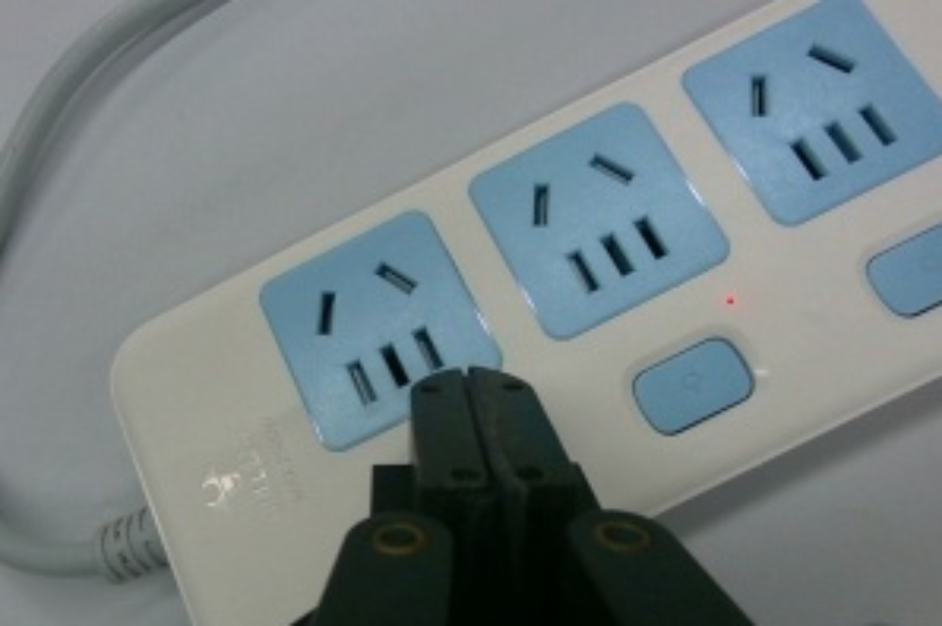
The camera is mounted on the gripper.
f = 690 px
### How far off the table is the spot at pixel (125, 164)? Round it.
approximately 0 inches

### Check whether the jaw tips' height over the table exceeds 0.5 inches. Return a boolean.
true

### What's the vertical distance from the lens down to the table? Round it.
approximately 6 inches

